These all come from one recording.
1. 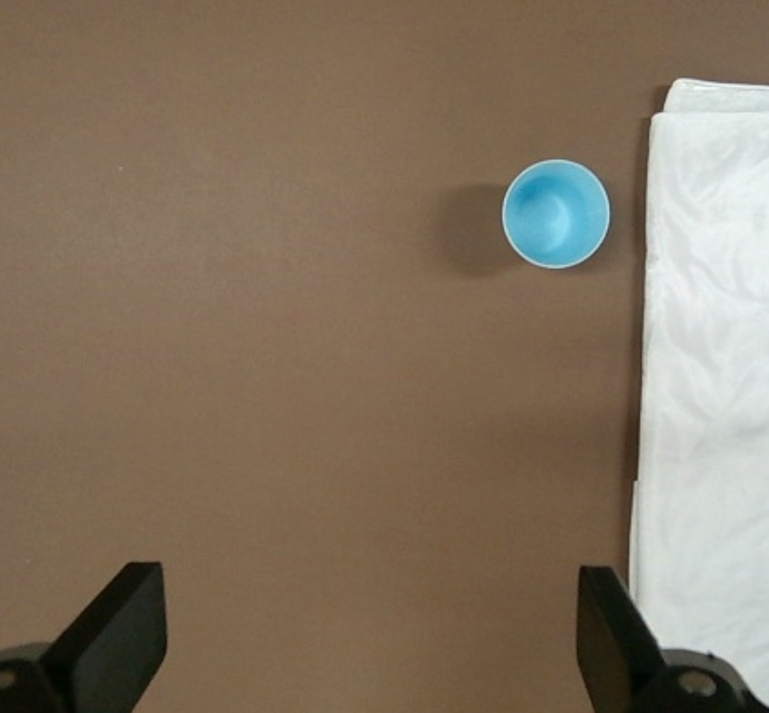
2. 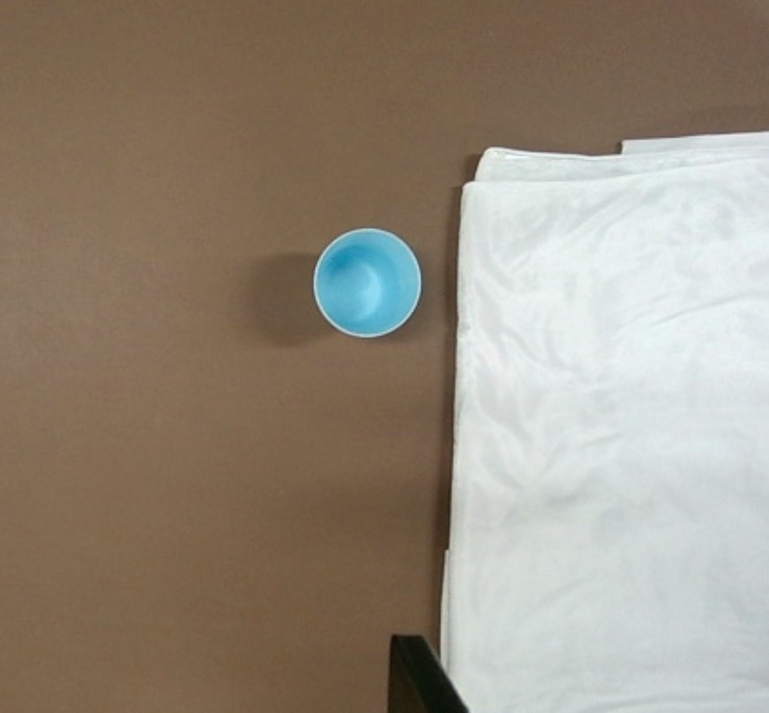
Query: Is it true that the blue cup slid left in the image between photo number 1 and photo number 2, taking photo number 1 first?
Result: yes
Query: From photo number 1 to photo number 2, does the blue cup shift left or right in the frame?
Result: left
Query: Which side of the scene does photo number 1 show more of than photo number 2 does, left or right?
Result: left
